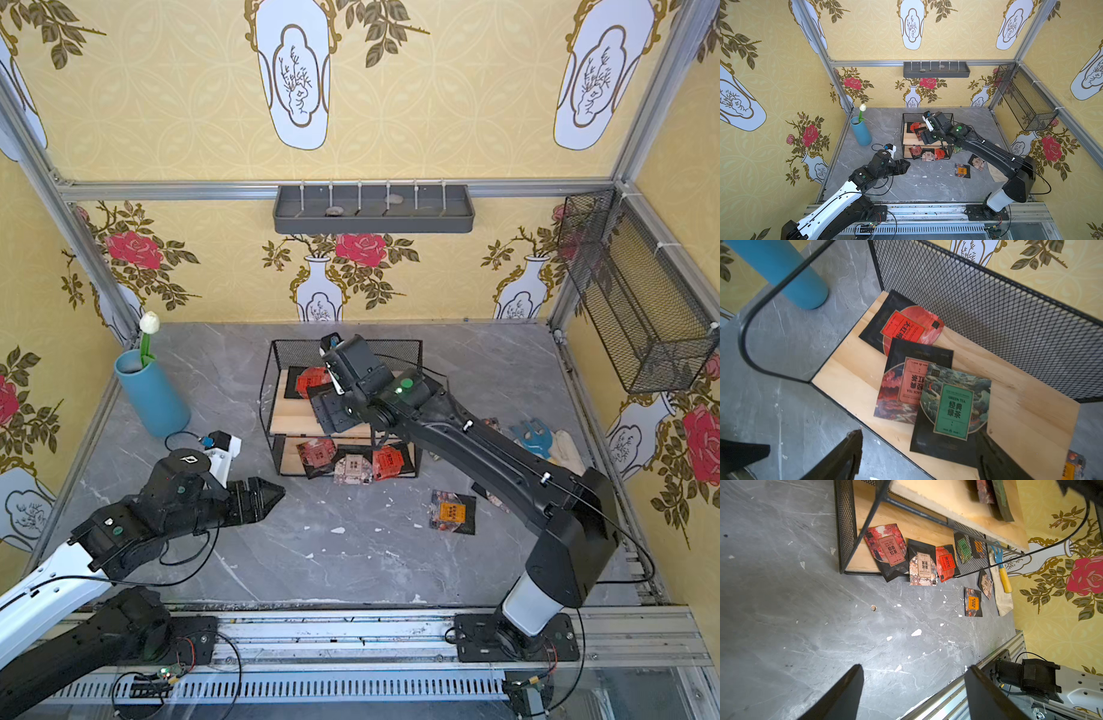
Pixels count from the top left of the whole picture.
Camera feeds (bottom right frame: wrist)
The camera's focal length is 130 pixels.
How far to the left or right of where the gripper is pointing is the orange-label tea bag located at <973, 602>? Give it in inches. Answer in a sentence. The side offset from the fingertips to the orange-label tea bag located at <973, 602> works out to 7.6 inches right.
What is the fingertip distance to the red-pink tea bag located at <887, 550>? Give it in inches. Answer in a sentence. The Euclidean distance from the gripper fingertips to the red-pink tea bag located at <887, 550> is 7.8 inches.
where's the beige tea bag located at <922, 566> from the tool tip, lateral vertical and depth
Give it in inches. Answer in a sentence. For the jaws to reach the beige tea bag located at <922, 566>, they need to travel 0.9 inches right, 0.5 inches up and 8.6 inches forward.
